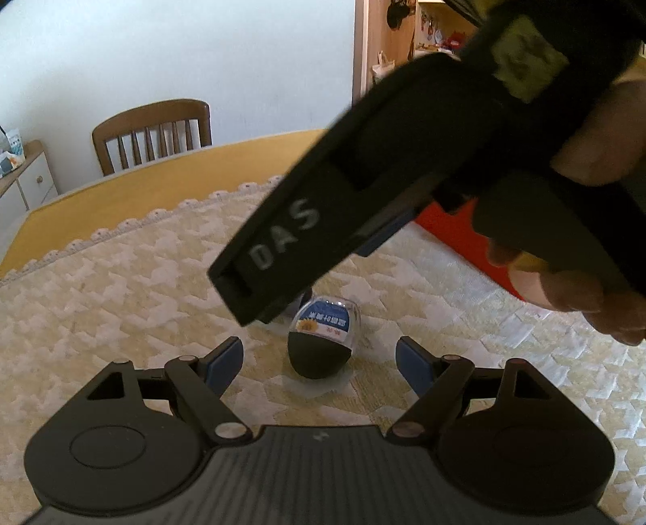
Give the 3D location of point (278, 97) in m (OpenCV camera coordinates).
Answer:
(-0.163, -0.681, 1.055)

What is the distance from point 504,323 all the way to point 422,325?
0.214ft

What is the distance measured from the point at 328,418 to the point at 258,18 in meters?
1.211

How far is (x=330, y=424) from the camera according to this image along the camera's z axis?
0.451 feet

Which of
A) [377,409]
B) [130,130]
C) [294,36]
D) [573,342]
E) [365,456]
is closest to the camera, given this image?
[365,456]

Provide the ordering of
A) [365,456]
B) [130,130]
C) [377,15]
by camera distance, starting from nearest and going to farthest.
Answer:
[365,456] → [130,130] → [377,15]

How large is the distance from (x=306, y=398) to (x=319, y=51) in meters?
1.278

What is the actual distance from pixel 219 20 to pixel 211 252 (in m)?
1.028

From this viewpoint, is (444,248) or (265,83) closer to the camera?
(444,248)

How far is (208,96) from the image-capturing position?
91.6cm

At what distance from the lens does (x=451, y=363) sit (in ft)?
0.320

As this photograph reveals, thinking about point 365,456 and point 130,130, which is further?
point 130,130

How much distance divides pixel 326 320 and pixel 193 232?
0.163 metres

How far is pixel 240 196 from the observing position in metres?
0.309

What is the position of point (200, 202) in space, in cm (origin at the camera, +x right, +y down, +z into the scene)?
(-12.8, -7.2, 30.1)

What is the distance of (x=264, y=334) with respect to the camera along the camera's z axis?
0.179 metres

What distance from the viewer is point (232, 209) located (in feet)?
0.944

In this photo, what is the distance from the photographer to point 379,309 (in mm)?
195

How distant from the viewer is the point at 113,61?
64.2 centimetres

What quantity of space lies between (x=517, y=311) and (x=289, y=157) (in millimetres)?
331

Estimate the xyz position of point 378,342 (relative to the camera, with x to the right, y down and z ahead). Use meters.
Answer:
(0.035, 0.044, 0.176)

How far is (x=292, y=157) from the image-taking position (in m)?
0.391

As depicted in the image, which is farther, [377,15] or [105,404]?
[377,15]
